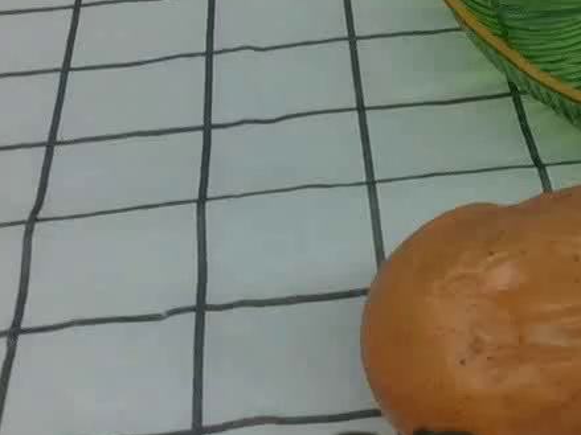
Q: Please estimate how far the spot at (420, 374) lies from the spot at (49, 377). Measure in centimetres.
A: 10.9 centimetres
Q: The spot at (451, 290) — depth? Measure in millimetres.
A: 235 millimetres
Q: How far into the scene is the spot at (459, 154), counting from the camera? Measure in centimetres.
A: 34.8 centimetres
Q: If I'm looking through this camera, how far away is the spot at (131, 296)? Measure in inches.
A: 12.5 inches
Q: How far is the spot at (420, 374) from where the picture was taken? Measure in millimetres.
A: 233 millimetres
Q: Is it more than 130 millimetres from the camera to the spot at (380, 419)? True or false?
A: true
